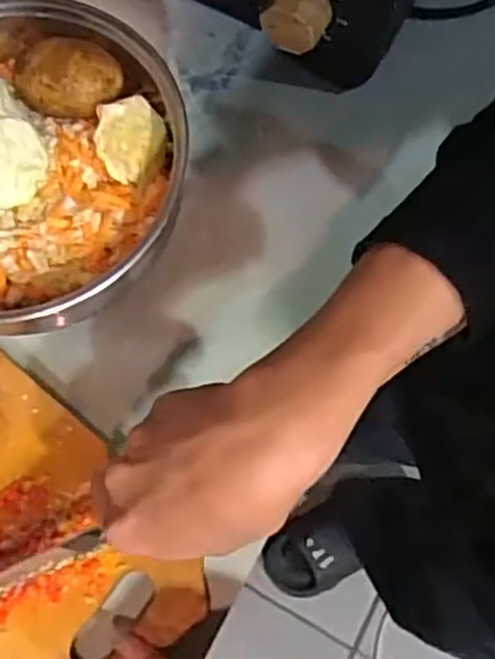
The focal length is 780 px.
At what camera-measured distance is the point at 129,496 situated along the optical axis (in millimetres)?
354

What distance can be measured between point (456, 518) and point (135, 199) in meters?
0.279

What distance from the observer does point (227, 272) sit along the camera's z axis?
510 mm

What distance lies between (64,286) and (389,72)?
10.70 inches

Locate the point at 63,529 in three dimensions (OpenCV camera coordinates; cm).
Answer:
(-10.4, 11.1, 44.4)

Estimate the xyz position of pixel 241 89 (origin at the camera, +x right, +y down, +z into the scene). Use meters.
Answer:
(-0.005, -0.170, 0.536)

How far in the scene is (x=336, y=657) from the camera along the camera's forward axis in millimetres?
1241

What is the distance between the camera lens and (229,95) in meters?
0.536

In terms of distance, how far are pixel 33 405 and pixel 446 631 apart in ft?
1.579

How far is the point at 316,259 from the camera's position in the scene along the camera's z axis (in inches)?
20.24

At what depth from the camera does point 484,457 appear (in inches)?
17.47

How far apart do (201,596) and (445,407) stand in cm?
17.5

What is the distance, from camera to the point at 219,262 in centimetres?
51.2

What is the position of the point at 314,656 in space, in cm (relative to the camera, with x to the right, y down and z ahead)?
(10.1, 49.7, 123.8)

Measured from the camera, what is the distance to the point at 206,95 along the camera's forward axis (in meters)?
0.537

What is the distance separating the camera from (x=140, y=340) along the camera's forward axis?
1.635ft

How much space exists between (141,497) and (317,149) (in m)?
0.287

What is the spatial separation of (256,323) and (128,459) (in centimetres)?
16.8
